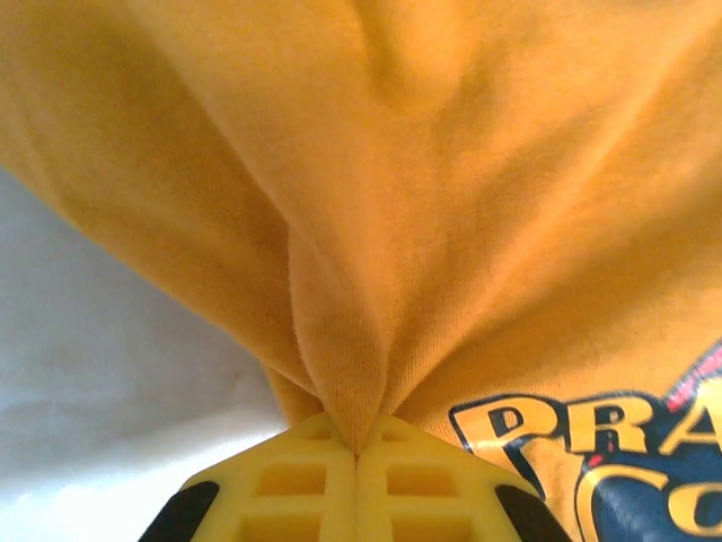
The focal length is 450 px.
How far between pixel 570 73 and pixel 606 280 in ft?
0.150

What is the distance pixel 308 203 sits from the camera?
3.45 inches

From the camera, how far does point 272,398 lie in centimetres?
10.3

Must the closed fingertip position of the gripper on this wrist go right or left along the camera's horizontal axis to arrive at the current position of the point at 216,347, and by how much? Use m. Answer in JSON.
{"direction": "left", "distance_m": 0.031}

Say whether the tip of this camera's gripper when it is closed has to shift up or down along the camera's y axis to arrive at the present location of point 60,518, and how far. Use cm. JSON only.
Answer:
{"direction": "down", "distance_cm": 1.8}

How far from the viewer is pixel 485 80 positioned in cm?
8.7

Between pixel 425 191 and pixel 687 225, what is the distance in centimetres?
6.1

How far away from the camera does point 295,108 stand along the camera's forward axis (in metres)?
0.084

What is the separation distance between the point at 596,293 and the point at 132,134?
105mm

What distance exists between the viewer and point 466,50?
0.279 feet

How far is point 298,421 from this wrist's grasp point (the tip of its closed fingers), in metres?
0.015

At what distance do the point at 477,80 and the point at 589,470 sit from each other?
92mm

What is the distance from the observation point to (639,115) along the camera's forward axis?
9.4 centimetres

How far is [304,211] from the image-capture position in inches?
3.46

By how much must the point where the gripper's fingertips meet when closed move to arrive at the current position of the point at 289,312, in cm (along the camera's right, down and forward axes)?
(-1.4, -2.6, 0.0)

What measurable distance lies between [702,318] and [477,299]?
5.1 cm

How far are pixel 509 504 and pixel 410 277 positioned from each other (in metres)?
0.048

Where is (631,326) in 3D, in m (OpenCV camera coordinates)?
(0.062, 0.012, 0.098)

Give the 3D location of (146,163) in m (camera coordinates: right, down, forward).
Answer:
(-0.041, -0.022, 0.088)

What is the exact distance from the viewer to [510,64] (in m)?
0.086

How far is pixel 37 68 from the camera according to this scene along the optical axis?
0.083 metres

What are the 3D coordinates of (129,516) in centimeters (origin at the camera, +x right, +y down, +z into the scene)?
(-5.0, 5.4, 9.8)
